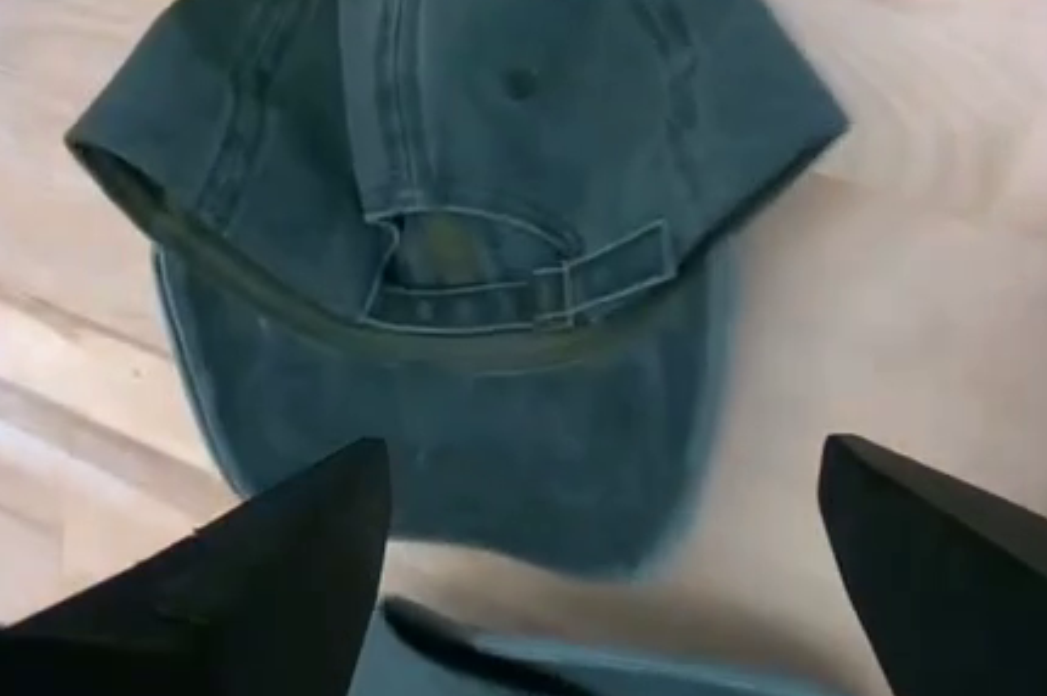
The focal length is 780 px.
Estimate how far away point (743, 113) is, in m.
0.192
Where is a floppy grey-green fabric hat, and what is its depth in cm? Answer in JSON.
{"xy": [441, 135], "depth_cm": 23.2}
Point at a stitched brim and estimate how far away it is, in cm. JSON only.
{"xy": [551, 461], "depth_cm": 26.6}
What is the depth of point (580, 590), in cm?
29.7
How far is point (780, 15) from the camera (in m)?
0.220
